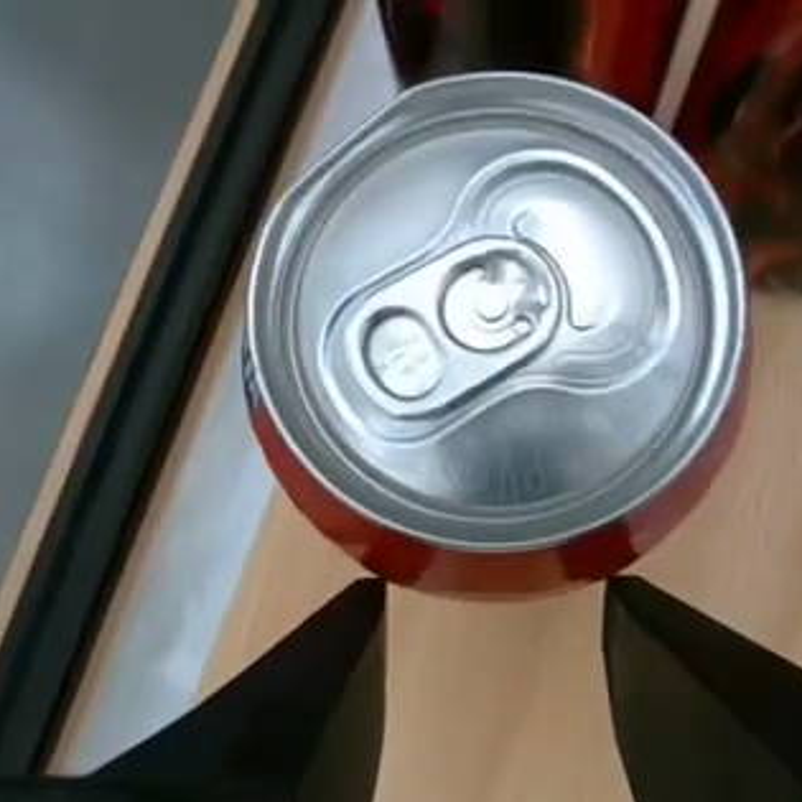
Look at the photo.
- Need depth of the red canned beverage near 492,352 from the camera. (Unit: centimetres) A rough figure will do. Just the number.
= 8
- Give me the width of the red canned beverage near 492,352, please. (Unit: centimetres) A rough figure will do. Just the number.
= 5
